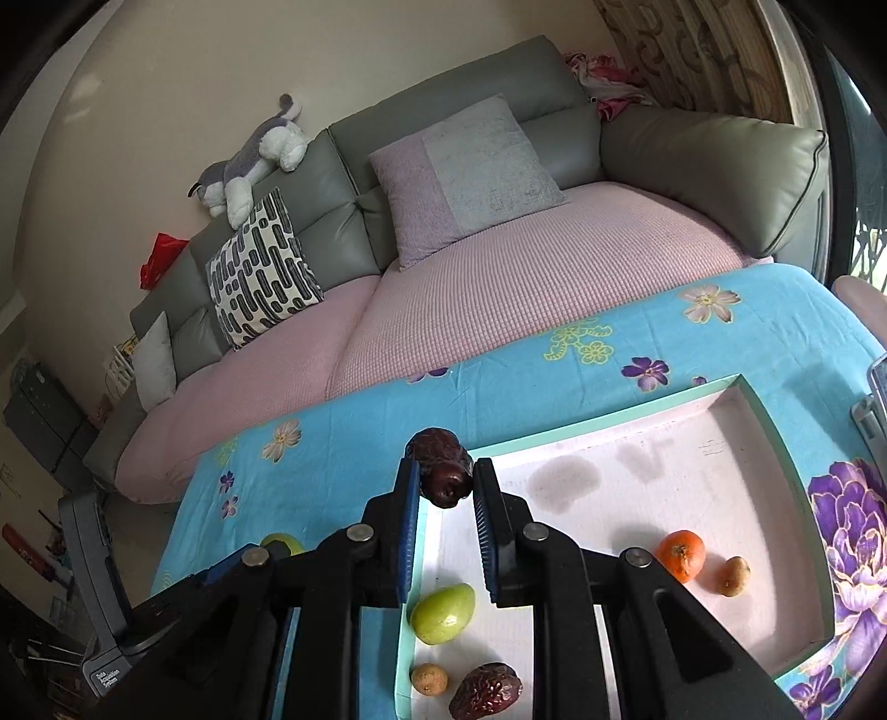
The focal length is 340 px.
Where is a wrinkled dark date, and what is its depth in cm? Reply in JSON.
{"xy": [442, 469], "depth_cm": 12.1}
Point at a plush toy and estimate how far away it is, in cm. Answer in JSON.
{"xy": [250, 161], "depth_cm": 88.9}
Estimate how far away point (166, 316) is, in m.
1.182
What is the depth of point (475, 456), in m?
0.280
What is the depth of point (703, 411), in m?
0.226
